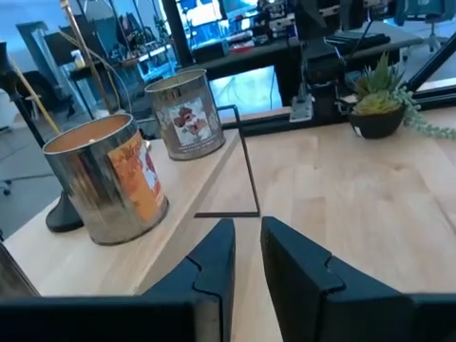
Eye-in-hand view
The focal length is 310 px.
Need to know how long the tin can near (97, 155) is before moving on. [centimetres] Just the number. 10.6
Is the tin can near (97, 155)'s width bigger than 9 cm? no
